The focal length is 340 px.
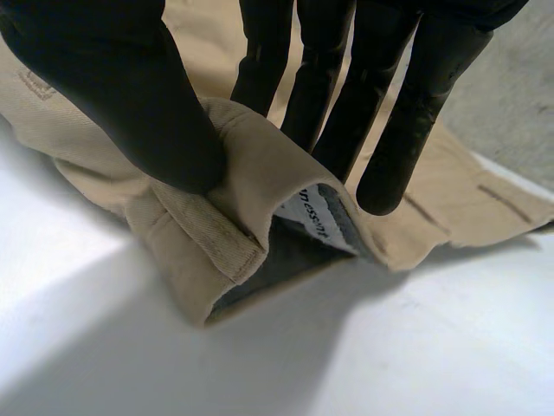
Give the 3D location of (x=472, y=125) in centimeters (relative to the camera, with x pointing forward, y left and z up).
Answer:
(60.9, -35.7, 14.4)

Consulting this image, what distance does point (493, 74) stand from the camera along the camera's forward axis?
0.569 m

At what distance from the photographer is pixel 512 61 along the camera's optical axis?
55.2 cm

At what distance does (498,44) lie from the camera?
553mm

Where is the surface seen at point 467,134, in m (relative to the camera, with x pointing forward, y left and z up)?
(0.617, -0.353, 0.128)

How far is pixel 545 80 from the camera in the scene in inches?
21.35

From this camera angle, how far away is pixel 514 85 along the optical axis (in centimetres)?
56.2

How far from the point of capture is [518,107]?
570mm

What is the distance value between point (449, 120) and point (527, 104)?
0.384 feet

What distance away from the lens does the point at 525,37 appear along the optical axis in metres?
0.535

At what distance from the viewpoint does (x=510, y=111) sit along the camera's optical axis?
577 millimetres

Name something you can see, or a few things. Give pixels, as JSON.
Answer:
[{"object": "white label", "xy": [313, 212]}]
